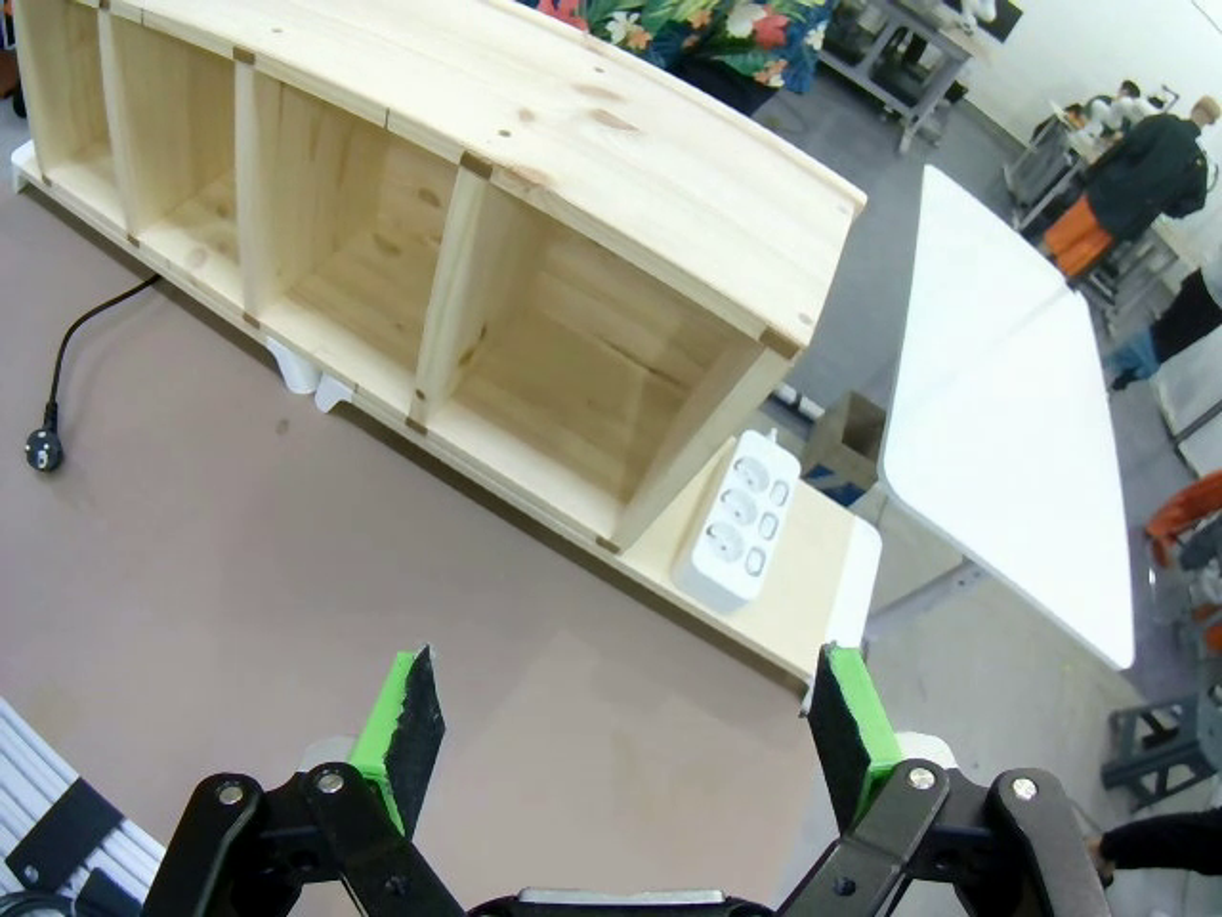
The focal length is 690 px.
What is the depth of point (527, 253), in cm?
56.0
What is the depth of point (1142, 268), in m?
3.96
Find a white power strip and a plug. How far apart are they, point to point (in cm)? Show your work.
White power strip: at (722, 562), depth ≈ 57.3 cm
Plug: at (44, 449), depth ≈ 45.7 cm
Offset across the image ≈ 59.2 cm
Depth offset = 57.3 − 45.7 = 11.6 cm
Distance = √(offset across the image² + depth offset²) = √(59.2² + 11.6²) = 60.3 cm
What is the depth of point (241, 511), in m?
0.54
